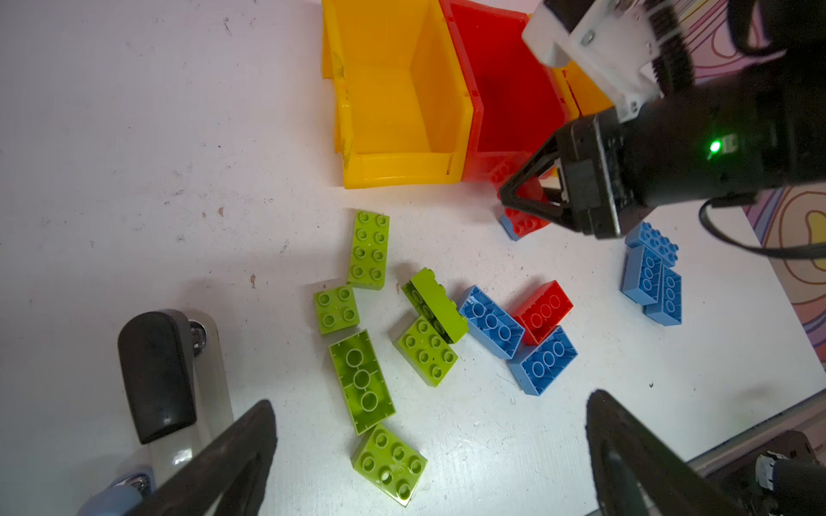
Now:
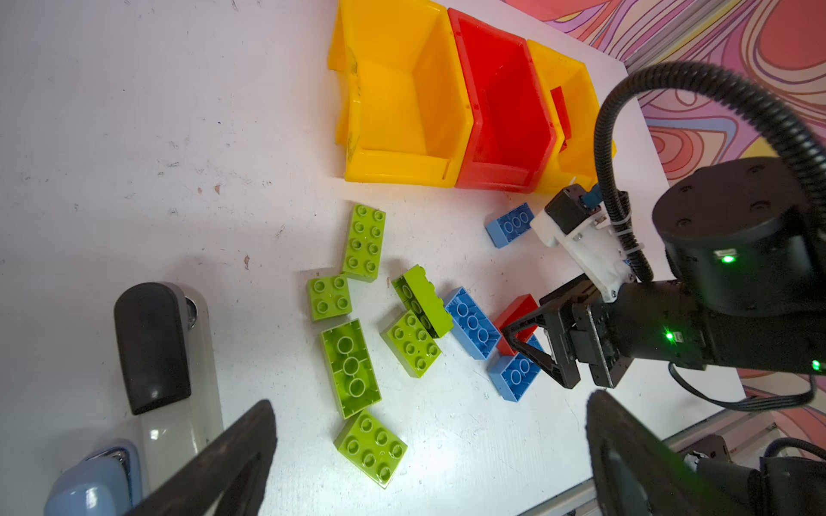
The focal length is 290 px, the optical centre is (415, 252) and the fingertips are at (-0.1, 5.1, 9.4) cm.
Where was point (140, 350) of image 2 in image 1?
[145, 378]
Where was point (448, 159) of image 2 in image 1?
[451, 153]
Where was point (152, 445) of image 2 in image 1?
[163, 472]
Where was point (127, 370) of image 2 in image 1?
[133, 399]
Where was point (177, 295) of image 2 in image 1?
[178, 322]
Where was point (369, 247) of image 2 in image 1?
[374, 254]
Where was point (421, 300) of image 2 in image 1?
[431, 304]
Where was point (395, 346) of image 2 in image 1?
[408, 355]
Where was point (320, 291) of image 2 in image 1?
[325, 304]
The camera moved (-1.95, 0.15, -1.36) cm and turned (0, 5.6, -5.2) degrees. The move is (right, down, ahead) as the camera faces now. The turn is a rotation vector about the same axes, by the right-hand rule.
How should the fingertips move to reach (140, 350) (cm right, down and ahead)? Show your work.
Match in image 1: (145, 378)
Lens distortion: small
With the camera's turn undone = (145, 378) rotated by (0, -5.6, 5.2) degrees = (75, 363)
Parallax in x = 75 - 140 = -65 px
Pixels from centre = 75 - 415 = -340 px
Depth = (focal length * move right - pixels from centre * move ahead) / parallax = (290 * (-1.95) - (-340) * (-1.36)) / (-65) = (-565.5 - 462.4) / (-65) = -1027.9 / (-65) = 15.8 cm
Right of the camera ≈ -15.1 cm
Down from the camera ≈ 5.0 cm
Offset = (right, down, depth) - fingertips = (-15.1, 5.0, 15.8) - (-0.1, 5.1, 9.4) = (-15.0, -0.1, 6.4) cm
If I closed now, would that point be between the fingertips? no
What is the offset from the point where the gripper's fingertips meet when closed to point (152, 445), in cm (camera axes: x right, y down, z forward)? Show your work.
Match in image 1: (163, 472)
Lens distortion: small
With the camera's turn undone = (163, 472) rotated by (0, -5.6, 5.2) degrees = (87, 467)
Parallax in x = 87 - 152 = -65 px
Pixels from centre = 87 - 415 = -328 px
Depth = (focal length * move right - pixels from centre * move ahead) / parallax = (290 * (-1.95) - (-328) * (-1.36)) / (-65) = (-565.5 - 446.08) / (-65) = -1011.58 / (-65) = 15.6 cm
Right of the camera ≈ -14.2 cm
Down from the camera ≈ 9.7 cm
Offset = (right, down, depth) - fingertips = (-14.2, 9.7, 15.6) - (-0.1, 5.1, 9.4) = (-14.1, 4.6, 6.2) cm
If I closed now, would that point be between the fingertips? no
